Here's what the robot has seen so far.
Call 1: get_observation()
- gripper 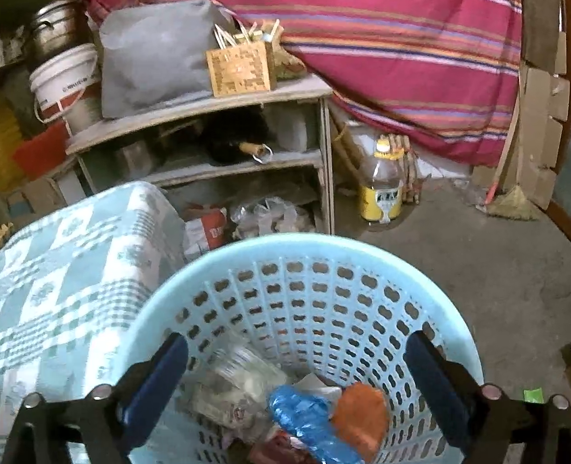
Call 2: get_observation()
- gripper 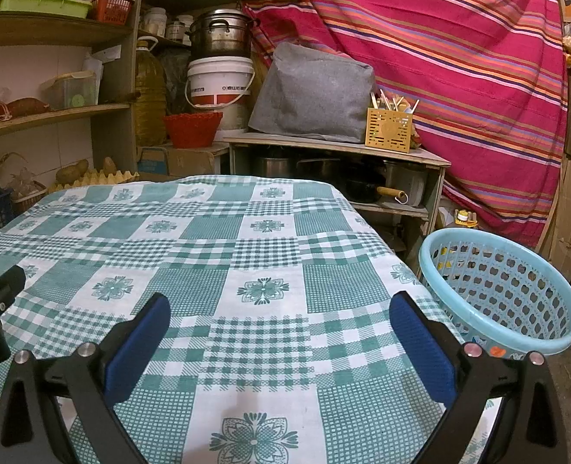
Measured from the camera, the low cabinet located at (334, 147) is 79.1 centimetres away.
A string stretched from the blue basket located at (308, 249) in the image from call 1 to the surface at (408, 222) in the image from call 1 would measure 91.7 centimetres.
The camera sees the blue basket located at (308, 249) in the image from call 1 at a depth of 24.7 centimetres.
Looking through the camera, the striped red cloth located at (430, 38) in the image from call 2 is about 83.9 centimetres away.
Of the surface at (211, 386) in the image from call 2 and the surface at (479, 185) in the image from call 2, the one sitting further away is the surface at (479, 185) in the image from call 2.
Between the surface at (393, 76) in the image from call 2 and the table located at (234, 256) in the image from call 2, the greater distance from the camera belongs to the surface at (393, 76) in the image from call 2.
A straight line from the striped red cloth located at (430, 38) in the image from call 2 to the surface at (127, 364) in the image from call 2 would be 138.3 centimetres long.
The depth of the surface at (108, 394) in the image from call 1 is 6.1 centimetres.
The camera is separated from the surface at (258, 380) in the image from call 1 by 25.6 centimetres.
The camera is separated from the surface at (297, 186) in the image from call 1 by 101.6 centimetres.
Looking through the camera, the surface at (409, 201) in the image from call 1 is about 114.8 centimetres away.
